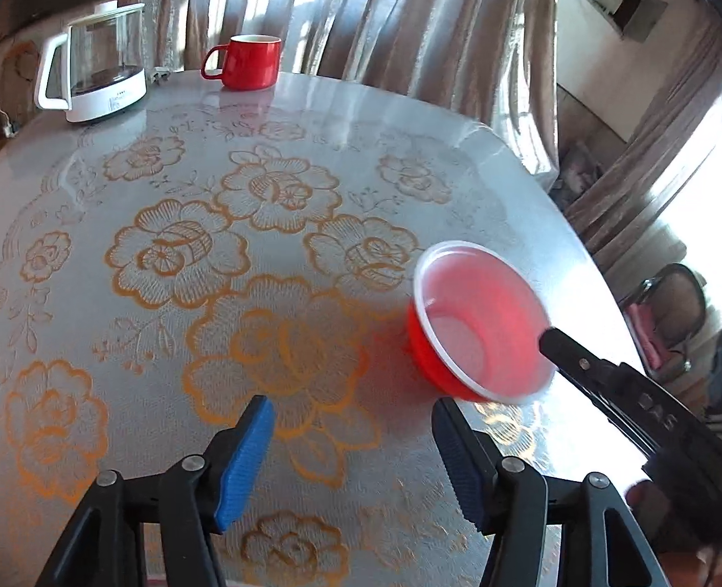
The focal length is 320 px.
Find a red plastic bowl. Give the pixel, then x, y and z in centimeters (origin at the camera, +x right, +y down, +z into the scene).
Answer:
(476, 323), at (8.8, 2.2, 22.7)

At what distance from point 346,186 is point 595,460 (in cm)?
36.3

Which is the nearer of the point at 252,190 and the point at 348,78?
the point at 252,190

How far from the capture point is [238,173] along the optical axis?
265 millimetres

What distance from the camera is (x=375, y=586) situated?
0.375 ft

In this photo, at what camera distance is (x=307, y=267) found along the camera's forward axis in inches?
8.85

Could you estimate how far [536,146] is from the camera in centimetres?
141.2

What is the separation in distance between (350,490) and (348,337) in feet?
0.316

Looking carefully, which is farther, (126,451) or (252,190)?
(252,190)

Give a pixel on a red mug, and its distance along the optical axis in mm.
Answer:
(246,61), 351 mm

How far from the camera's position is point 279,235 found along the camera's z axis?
0.234m

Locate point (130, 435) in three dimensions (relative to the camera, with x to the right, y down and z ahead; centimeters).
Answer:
(-12.6, 7.5, 12.4)

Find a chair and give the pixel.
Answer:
(670, 313)

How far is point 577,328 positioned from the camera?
0.294 metres

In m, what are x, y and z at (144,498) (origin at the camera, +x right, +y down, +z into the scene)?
(-0.058, 0.054, 0.055)

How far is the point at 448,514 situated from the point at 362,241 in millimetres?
212

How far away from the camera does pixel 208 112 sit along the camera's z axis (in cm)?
32.3

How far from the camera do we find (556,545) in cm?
14.7

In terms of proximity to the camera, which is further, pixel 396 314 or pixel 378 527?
pixel 396 314

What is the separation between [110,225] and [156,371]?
0.459 ft
